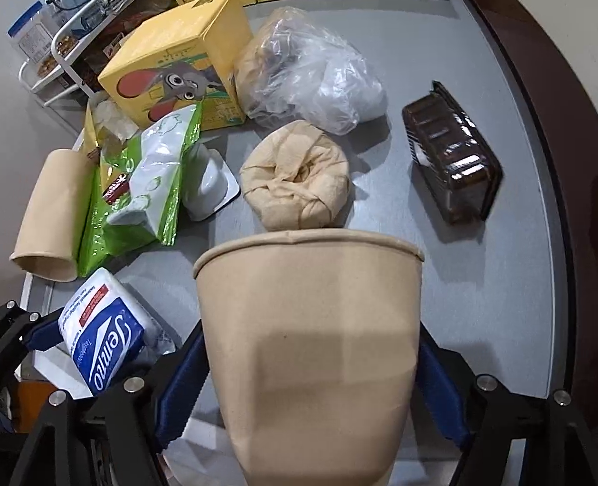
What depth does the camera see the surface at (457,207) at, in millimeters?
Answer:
approx. 111 mm
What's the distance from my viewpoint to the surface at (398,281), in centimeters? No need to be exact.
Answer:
approx. 9 cm
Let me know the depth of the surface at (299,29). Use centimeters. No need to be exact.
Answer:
approx. 13 cm
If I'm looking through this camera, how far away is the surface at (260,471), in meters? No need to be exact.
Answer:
approx. 0.07 m
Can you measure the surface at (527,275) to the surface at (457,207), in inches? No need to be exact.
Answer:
approx. 2 in
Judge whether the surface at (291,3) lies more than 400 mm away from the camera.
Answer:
no
